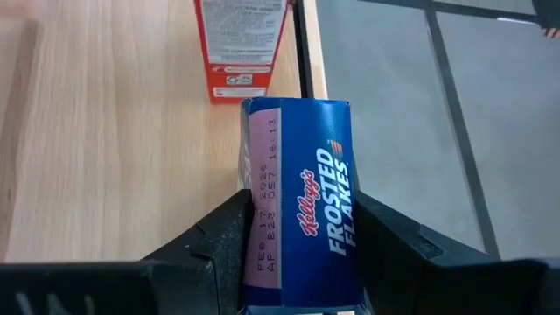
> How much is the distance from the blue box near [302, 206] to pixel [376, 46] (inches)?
approximately 59.2 in
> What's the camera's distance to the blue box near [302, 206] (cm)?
approximately 8.4 cm
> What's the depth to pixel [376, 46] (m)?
approximately 1.400 m
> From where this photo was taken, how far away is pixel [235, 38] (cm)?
approximately 14.3 cm
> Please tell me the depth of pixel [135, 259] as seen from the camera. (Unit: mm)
approximately 182 mm
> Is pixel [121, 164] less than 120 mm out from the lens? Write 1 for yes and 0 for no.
0
